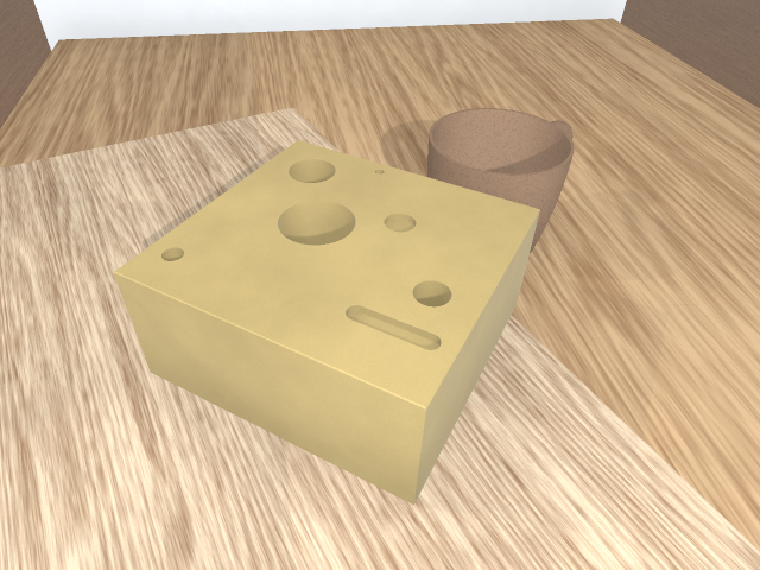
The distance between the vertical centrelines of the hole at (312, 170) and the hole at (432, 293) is 0.113 m.
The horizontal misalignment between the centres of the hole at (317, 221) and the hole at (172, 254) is 0.067 m.
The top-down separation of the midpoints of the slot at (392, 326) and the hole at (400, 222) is 0.070 m.
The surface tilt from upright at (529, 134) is 2°.
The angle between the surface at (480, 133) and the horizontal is 87°.
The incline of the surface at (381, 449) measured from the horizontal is 90°.
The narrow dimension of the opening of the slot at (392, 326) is 0.009 m.
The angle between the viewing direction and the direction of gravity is 49°.
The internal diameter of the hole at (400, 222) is 0.015 m.
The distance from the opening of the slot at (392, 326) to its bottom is 0.004 m.
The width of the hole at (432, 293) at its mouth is 0.016 m.
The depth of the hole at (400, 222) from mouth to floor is 0.003 m.
